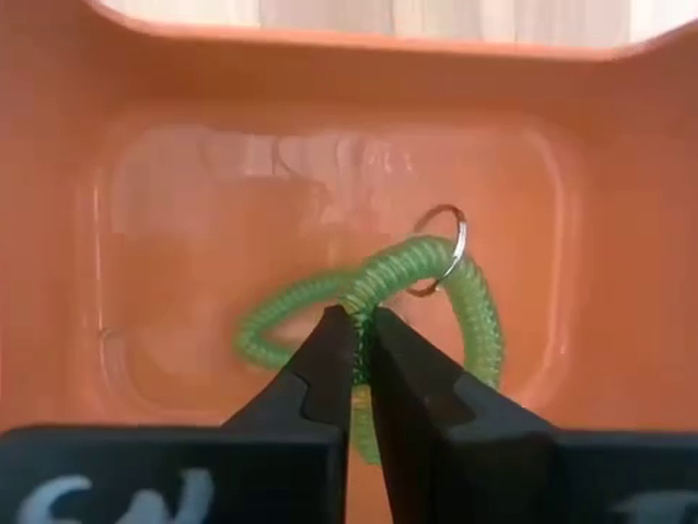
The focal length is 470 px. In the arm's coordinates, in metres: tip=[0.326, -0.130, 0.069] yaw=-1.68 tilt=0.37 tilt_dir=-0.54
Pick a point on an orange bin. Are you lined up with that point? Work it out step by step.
Orange bin: at (182, 165)
Spot straight below the gripper: (314, 310)
Error right in the image ≈ -0.046 m
Error up in the image ≈ 0.051 m
Image right, in the arm's axes = (cos(yaw), sin(yaw)) = (cos(-1.68), sin(-1.68)) = (-0.109, -0.994)
Image up, in the arm's axes = (-sin(yaw), cos(yaw)) = (0.994, -0.109)
Move = error right × image right + error up × image up = -0.046 × (-0.109, -0.994) + 0.051 × (0.994, -0.109) = (0.056, 0.040) m
New position = tip + move = (0.326, -0.130) + (0.056, 0.040) = (0.382, -0.090) m
Length of the move = √(0.056² + 0.040²) = 0.069 m
Lined up (within 0.02 m)? 0.069 ≥ 0.02, so no
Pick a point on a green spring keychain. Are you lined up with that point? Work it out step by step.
Green spring keychain: at (423, 256)
Spot straight below the gripper: (314, 310)
Error right in the image ≈ 0.019 m
Error up in the image ≈ 0.020 m
Image right, in the arm's axes = (cos(yaw), sin(yaw)) = (cos(-1.68), sin(-1.68)) = (-0.109, -0.994)
Image up, in the arm's axes = (-sin(yaw), cos(yaw)) = (0.994, -0.109)
Move = error right × image right + error up × image up = 0.019 × (-0.109, -0.994) + 0.020 × (0.994, -0.109) = (0.018, -0.021) m
New position = tip + move = (0.326, -0.130) + (0.018, -0.021) = (0.344, -0.151) m
Length of the move = √(0.018² + (-0.021)²) = 0.028 m
Lined up (within 0.02 m)? 0.028 ≥ 0.02, so no
